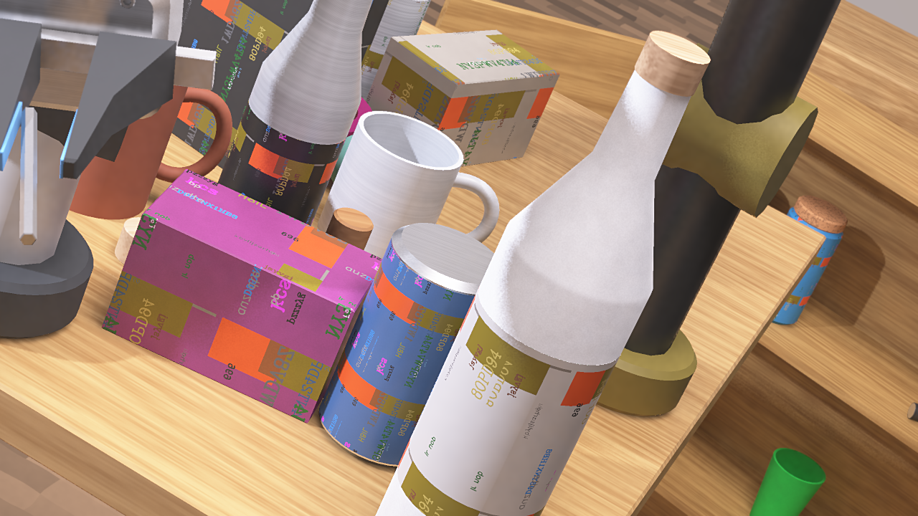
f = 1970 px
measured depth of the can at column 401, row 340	103.4 centimeters
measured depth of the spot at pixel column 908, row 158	235.8 centimeters
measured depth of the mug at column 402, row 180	123.9 centimeters
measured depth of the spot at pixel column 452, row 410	95.5 centimeters
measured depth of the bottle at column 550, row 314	91.6 centimeters
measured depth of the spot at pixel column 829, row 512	259.3 centimeters
